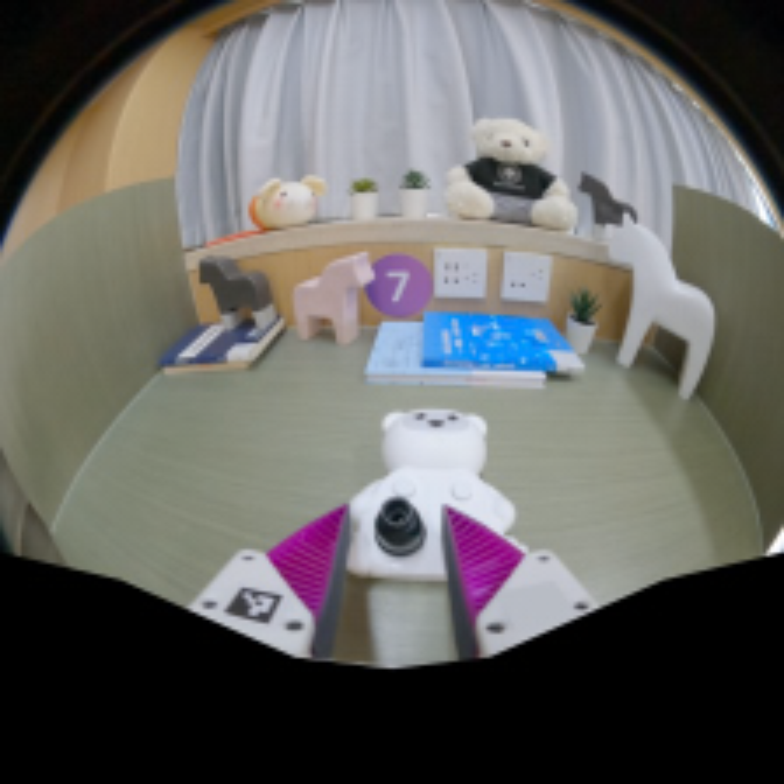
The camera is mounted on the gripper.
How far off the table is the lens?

The camera is at 0.225 m.

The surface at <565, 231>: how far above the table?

It's 0.198 m up.

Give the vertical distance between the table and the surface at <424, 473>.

Its height is 0.046 m.

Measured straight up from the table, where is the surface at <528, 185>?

It's 0.277 m up.

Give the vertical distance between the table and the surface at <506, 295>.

Its height is 0.070 m.

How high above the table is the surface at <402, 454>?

It's 0.050 m up.

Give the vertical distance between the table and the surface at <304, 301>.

Its height is 0.074 m.

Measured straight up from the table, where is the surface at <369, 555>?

It's 0.031 m up.

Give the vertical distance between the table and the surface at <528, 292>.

It's 0.079 m up.

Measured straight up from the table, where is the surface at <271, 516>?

Its height is 0.000 m.

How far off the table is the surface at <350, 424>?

Its height is 0.000 m.

